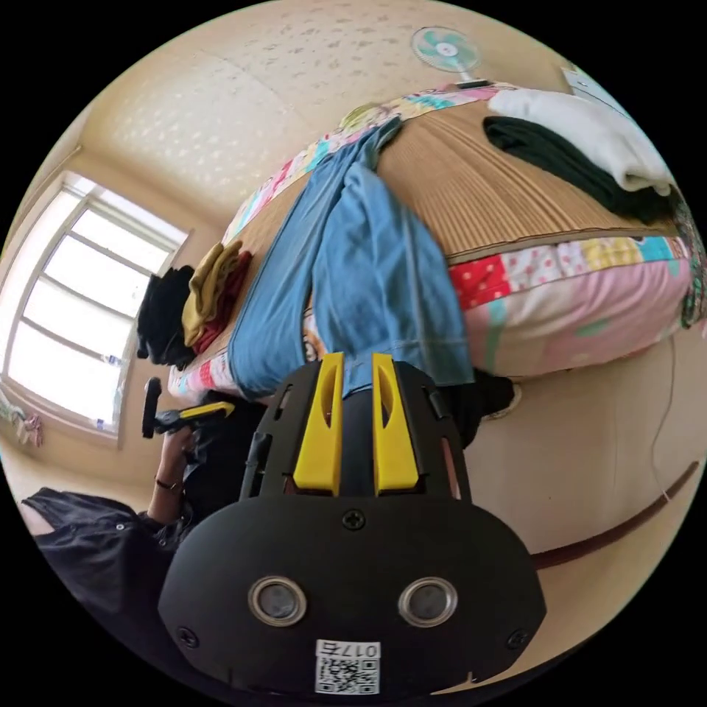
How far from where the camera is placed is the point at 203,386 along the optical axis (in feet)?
1.854

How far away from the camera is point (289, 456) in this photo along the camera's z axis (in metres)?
0.065

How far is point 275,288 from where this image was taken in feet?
1.331

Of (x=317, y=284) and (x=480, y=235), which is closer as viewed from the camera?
(x=480, y=235)

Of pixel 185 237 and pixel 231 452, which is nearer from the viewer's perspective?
pixel 231 452

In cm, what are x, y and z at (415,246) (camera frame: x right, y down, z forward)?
(7.4, -13.1, 21.2)

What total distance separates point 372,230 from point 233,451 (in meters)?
0.561

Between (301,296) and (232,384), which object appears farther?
(232,384)

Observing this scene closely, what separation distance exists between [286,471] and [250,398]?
1.542 ft

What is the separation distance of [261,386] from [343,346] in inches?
9.33

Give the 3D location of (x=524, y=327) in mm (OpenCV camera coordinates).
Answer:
(195, -36, 184)

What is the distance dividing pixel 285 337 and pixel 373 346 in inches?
6.33

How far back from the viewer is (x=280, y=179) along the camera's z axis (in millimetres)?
943

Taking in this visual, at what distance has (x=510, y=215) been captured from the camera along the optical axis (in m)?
0.174

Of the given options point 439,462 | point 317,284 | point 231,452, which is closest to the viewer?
point 439,462

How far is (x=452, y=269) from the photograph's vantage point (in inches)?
7.71

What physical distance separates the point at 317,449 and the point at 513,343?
0.263 metres

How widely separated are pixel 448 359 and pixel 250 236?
95.8 centimetres

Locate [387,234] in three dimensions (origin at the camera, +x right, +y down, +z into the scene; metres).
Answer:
(0.045, -0.160, 0.235)

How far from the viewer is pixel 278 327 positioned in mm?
345

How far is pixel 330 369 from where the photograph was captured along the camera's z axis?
0.338ft

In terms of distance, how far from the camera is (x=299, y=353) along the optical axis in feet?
1.039

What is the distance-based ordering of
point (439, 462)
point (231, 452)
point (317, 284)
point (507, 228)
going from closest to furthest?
point (439, 462)
point (507, 228)
point (317, 284)
point (231, 452)
